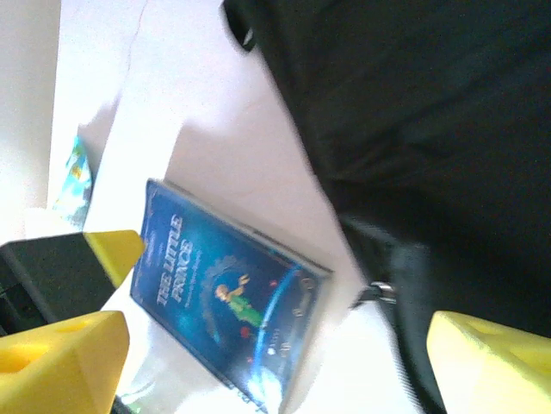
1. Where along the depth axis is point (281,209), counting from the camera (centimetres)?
27.3
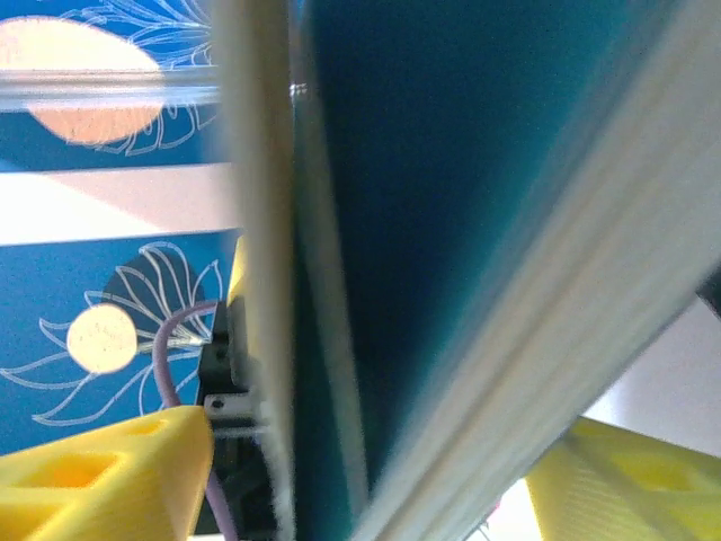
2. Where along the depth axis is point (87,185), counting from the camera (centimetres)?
67.3
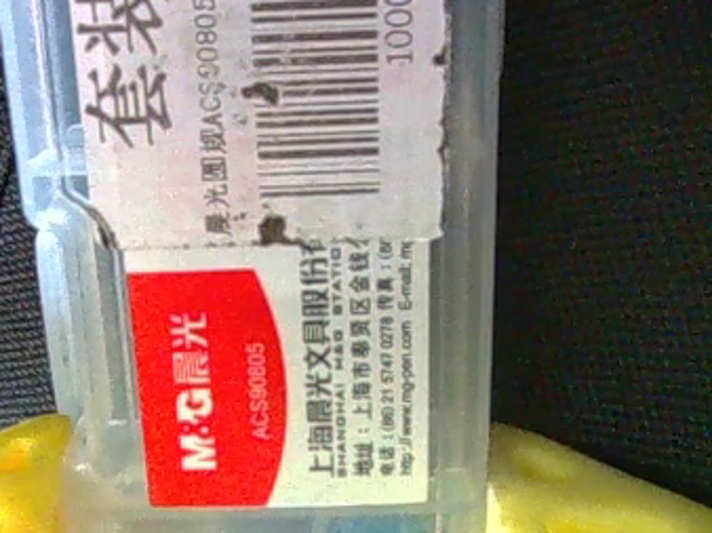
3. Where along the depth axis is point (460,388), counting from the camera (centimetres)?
7.1
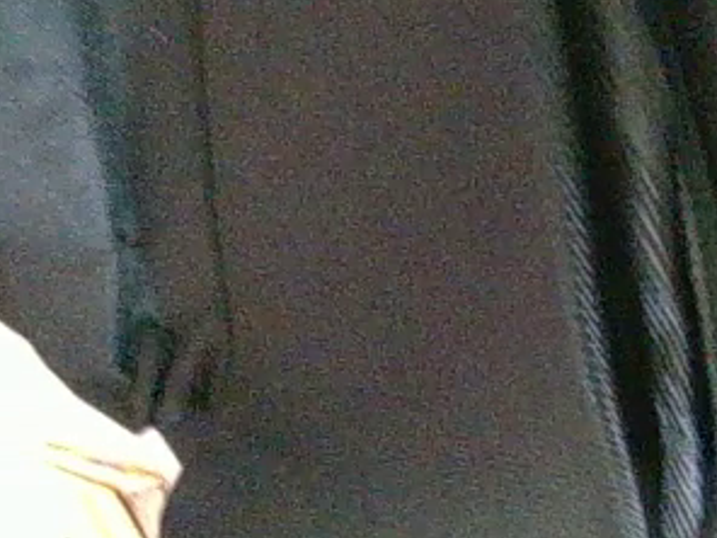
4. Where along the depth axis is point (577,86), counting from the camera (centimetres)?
11.5
